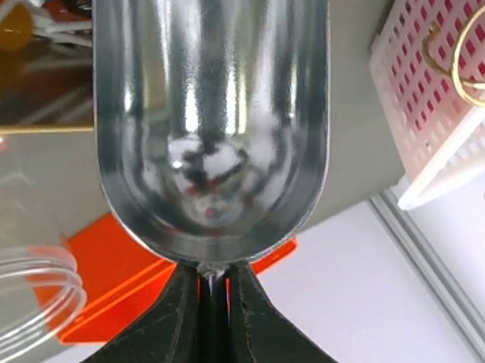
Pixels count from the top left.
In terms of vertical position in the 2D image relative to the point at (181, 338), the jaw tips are further up.
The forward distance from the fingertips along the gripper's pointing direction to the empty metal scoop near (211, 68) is 16 mm.
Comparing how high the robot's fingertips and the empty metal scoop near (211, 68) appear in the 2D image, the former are lower.
